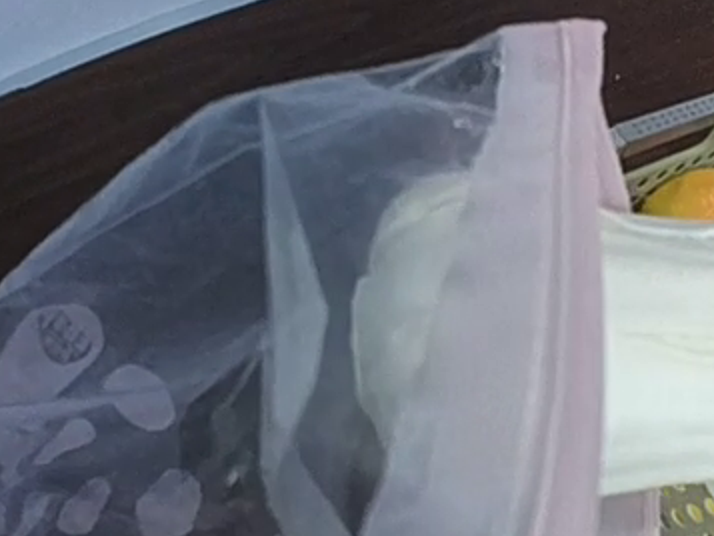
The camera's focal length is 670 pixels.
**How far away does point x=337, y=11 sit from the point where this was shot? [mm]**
441 mm.

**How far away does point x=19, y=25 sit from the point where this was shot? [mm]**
391 mm.

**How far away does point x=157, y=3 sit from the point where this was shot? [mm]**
434 mm.

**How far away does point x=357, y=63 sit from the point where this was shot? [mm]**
418 mm.

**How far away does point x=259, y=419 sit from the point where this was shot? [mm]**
304 mm.

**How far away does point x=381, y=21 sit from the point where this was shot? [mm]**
439 mm.

